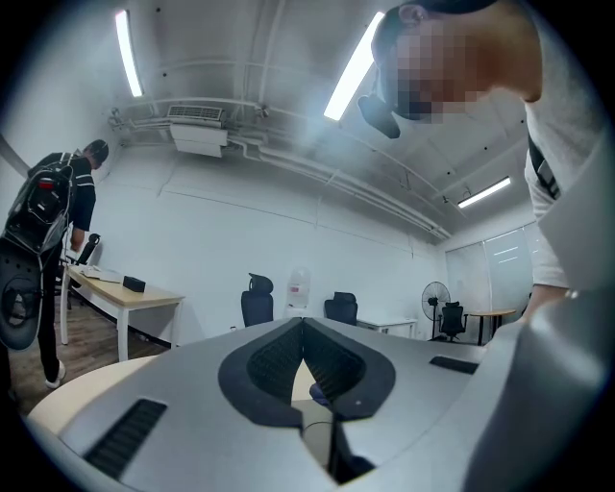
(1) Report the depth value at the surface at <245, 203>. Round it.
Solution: 210 cm
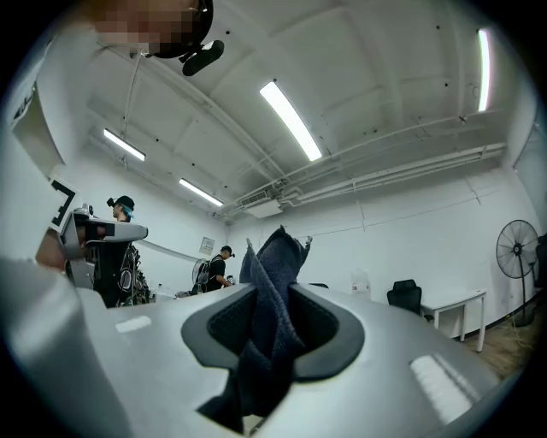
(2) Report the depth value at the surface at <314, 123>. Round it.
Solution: 201 cm
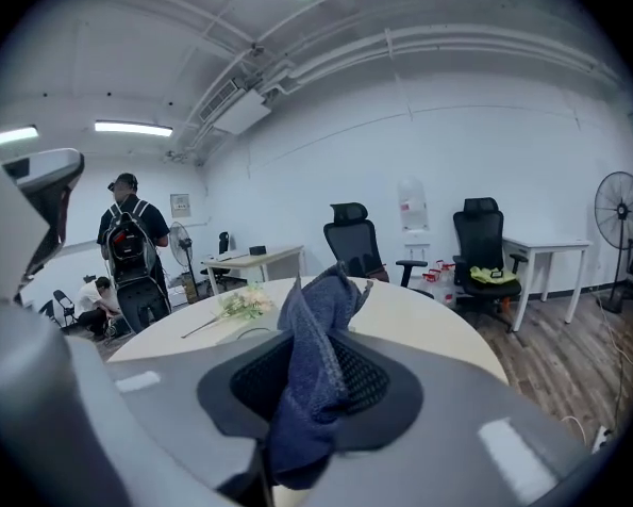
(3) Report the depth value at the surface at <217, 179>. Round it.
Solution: 311 cm
